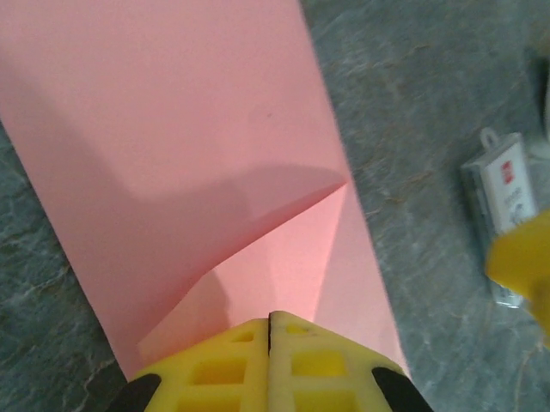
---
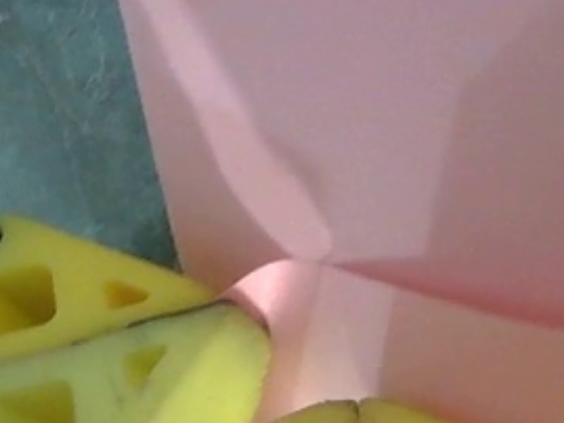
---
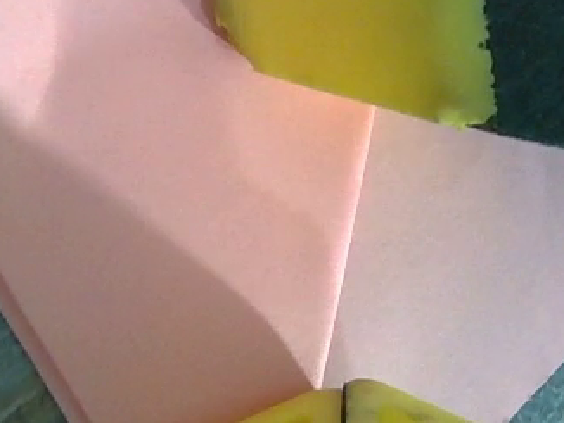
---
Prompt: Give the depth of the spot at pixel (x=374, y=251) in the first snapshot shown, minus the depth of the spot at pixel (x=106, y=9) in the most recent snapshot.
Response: 0.059m.

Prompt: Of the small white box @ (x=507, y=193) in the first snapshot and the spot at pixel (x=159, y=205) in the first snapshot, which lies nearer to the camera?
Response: The spot at pixel (x=159, y=205) in the first snapshot.

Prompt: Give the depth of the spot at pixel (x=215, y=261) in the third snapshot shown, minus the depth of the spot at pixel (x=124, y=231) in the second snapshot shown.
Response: -0.058m.

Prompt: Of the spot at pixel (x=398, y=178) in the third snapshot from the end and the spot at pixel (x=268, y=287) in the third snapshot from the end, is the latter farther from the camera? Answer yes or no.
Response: No.

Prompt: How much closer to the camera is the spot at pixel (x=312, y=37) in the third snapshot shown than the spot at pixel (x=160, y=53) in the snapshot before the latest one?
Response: 0.051m.

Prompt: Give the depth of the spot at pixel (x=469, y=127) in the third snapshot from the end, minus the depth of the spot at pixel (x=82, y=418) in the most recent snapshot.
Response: 0.111m.

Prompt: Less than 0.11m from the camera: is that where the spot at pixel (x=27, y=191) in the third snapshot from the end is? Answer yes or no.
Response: Yes.

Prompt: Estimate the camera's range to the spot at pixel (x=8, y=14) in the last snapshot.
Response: 0.077m.

